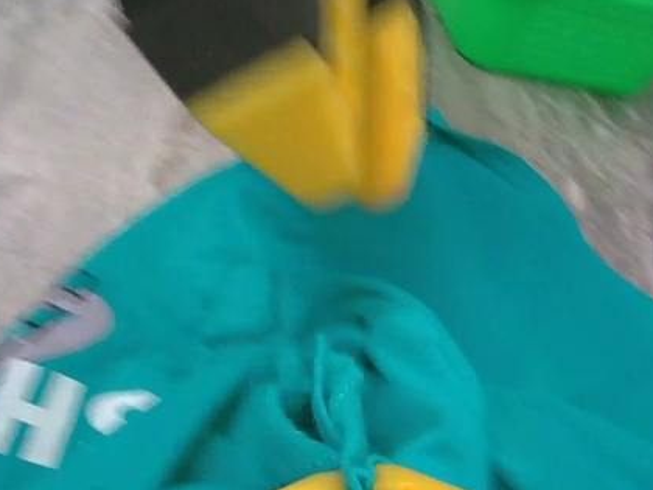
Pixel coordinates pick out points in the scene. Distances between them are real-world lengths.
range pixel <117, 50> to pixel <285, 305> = 226 millimetres
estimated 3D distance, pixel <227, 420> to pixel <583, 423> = 154 millimetres
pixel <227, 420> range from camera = 215 millimetres
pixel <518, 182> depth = 379 millimetres
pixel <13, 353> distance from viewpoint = 224 millimetres
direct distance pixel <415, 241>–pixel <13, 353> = 201 millimetres
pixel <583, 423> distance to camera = 257 millimetres
